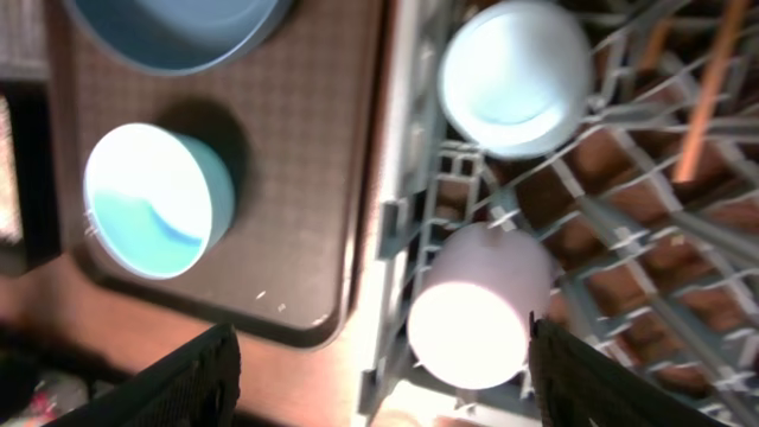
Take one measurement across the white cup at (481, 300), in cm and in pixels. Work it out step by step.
Physical size ~ 8.6 cm
Edge pixels: (448, 383), (510, 232)
Size in the image = sqrt((510 - 448)**2 + (383 - 232)**2) = 163 px
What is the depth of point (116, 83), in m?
0.34
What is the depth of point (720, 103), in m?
0.20
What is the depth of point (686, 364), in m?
0.23
